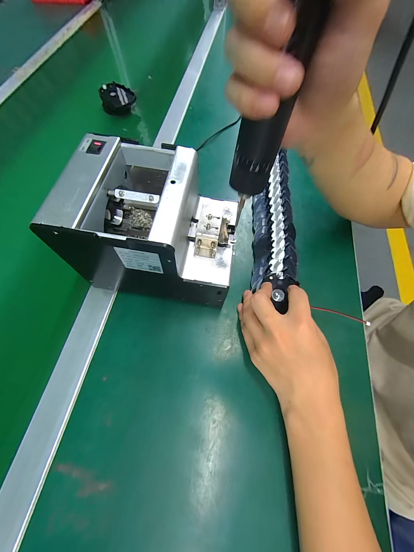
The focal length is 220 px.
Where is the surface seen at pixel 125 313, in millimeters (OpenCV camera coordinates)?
(-110, 51, 298)

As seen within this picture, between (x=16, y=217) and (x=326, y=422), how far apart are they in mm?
821

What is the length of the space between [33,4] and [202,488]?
1428 millimetres

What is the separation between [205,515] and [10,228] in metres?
0.761

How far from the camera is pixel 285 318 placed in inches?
8.98

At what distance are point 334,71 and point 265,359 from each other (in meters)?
0.235

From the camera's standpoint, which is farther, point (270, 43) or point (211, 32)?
point (211, 32)

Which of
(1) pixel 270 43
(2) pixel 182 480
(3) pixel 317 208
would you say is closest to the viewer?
(1) pixel 270 43

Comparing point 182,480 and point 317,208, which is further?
point 317,208

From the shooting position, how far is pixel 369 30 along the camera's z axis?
114mm

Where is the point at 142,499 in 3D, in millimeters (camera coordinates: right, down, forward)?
(-65, 224, 222)

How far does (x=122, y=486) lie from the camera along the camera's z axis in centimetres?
22.6

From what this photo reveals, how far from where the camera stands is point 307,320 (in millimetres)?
217

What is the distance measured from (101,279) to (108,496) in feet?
0.765

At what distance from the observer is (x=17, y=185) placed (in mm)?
607

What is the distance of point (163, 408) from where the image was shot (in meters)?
0.257

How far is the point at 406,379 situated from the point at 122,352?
13.75 inches

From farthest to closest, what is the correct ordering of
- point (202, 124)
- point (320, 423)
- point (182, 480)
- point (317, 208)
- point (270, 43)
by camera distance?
point (202, 124) → point (317, 208) → point (182, 480) → point (320, 423) → point (270, 43)

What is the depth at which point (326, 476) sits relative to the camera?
195mm

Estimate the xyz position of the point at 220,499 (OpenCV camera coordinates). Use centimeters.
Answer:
(1.4, 22.8, 22.6)

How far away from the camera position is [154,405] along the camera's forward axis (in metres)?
0.258

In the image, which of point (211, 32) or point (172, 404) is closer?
point (172, 404)

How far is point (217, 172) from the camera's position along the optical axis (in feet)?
1.388
